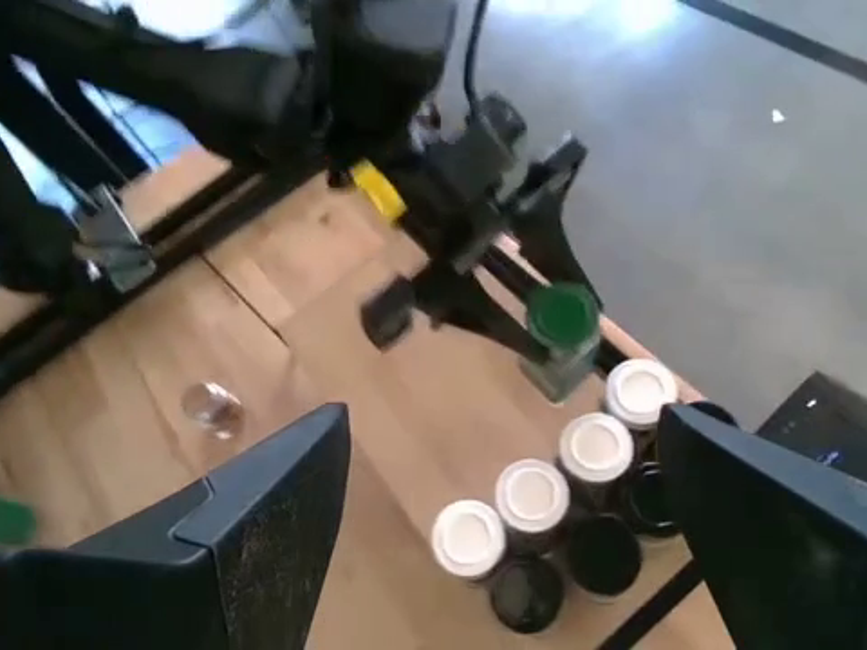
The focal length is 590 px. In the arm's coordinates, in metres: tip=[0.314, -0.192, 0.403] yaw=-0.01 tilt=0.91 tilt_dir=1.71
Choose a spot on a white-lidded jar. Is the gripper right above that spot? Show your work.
White-lidded jar: at (466, 524)
Spot straight below the gripper: (558, 592)
Error right in the image ≈ -0.052 m
Error up in the image ≈ 0.039 m
Image right, in the arm's axes = (cos(yaw), sin(yaw)) = (cos(-0.01), sin(-0.01)) = (1.000, -0.010)
Image up, in the arm's axes = (-sin(yaw), cos(yaw)) = (0.010, 1.000)
Move = error right × image right + error up × image up = -0.052 × (1.000, -0.010) + 0.039 × (0.010, 1.000) = (-0.052, 0.040) m
Goal = tip + move = (0.314, -0.192) + (-0.052, 0.040) = (0.262, -0.152) m
Length of the move = √((-0.052)² + 0.040²) = 0.066 m
Lined up (within 0.02 m)? 0.066 ≥ 0.02, so no
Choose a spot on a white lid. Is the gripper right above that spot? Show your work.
White lid: at (531, 481)
Spot straight below the gripper: (558, 592)
Error right in the image ≈ -0.011 m
Error up in the image ≈ 0.064 m
Image right, in the arm's axes = (cos(yaw), sin(yaw)) = (cos(-0.01), sin(-0.01)) = (1.000, -0.010)
Image up, in the arm's axes = (-sin(yaw), cos(yaw)) = (0.010, 1.000)
Move = error right × image right + error up × image up = -0.011 × (1.000, -0.010) + 0.064 × (0.010, 1.000) = (-0.010, 0.064) m
Goal = tip + move = (0.314, -0.192) + (-0.010, 0.064) = (0.304, -0.128) m
Length of the move = √((-0.010)² + 0.064²) = 0.065 m
Lined up (within 0.02 m)? 0.065 ≥ 0.02, so no
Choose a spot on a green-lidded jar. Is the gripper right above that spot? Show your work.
Green-lidded jar: at (562, 318)
Spot straight below the gripper: (558, 592)
Error right in the image ≈ 0.018 m
Error up in the image ≈ 0.149 m
Image right, in the arm's axes = (cos(yaw), sin(yaw)) = (cos(-0.01), sin(-0.01)) = (1.000, -0.010)
Image up, in the arm's axes = (-sin(yaw), cos(yaw)) = (0.010, 1.000)
Move = error right × image right + error up × image up = 0.018 × (1.000, -0.010) + 0.149 × (0.010, 1.000) = (0.019, 0.149) m
Goal = tip + move = (0.314, -0.192) + (0.019, 0.149) = (0.333, -0.043) m
Length of the move = √(0.019² + 0.149²) = 0.150 m
Lined up (within 0.02 m)? 0.150 ≥ 0.02, so no
